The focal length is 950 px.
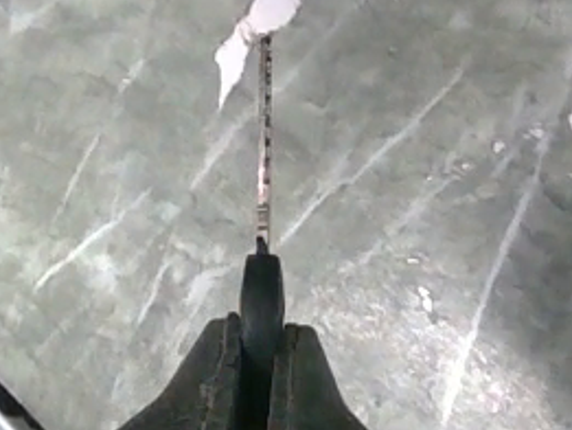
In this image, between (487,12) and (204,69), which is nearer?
(487,12)

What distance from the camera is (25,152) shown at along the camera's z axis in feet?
0.885

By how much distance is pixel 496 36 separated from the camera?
18.1cm

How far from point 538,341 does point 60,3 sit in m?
0.162

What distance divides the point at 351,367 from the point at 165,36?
0.096 m

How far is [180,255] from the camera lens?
0.752 feet

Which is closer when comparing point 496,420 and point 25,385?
point 496,420

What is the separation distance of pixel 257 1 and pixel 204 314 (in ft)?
0.241

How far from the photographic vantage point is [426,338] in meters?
0.186

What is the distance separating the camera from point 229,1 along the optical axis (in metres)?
0.224

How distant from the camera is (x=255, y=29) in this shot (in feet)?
0.715

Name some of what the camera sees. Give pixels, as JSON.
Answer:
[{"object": "key", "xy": [261, 196]}]

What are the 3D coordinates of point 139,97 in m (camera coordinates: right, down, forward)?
(-0.037, -0.029, 0.241)

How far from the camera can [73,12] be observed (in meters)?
0.260

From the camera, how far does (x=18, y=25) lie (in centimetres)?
27.5

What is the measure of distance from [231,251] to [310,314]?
2.7cm

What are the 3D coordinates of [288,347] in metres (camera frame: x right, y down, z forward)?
(0.000, 0.018, 0.128)
